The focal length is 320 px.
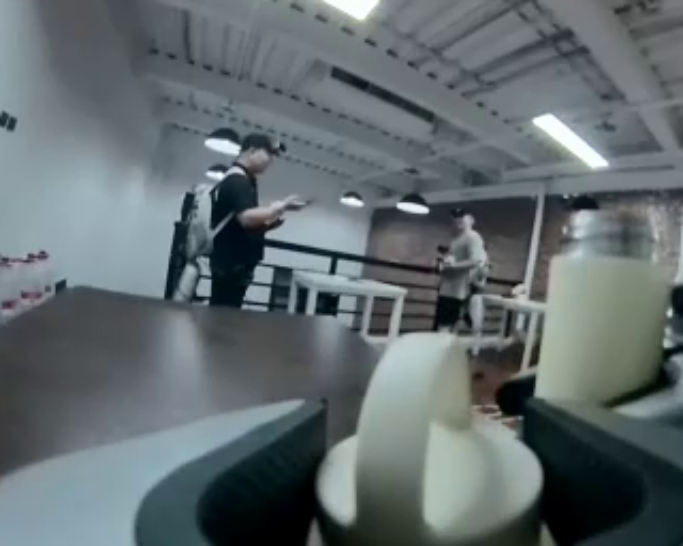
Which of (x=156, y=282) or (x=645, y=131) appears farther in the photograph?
(x=156, y=282)

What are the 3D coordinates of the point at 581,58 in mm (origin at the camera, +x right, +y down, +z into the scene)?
(1898, -1796, 1839)

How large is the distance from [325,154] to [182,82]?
257.9cm

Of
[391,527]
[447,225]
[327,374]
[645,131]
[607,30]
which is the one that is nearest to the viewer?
[391,527]

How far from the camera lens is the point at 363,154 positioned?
5.37m

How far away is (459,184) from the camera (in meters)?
5.10

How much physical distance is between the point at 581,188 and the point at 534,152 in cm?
81.8

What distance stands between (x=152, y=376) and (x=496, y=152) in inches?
191.54

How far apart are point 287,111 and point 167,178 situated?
2722mm

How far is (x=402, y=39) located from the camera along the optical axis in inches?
94.83

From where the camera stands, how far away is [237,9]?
2162 millimetres

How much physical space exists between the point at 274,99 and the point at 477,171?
3.38 meters

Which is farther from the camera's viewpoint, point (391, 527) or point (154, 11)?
point (154, 11)

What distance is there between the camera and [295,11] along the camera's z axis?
7.568ft

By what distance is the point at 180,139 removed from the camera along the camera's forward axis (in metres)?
5.43

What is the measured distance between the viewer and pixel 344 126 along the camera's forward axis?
449.9 centimetres

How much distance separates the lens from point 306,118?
4.31m

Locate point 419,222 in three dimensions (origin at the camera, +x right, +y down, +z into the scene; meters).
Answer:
(1.322, -0.867, 5.367)

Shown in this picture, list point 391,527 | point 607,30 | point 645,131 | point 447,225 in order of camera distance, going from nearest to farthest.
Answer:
point 391,527
point 607,30
point 645,131
point 447,225

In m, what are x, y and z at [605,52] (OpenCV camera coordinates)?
(1.630, -1.448, 1.349)

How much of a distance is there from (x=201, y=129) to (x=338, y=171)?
99.16 inches

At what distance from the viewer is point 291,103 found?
13.800 ft

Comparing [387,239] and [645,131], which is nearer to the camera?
[645,131]
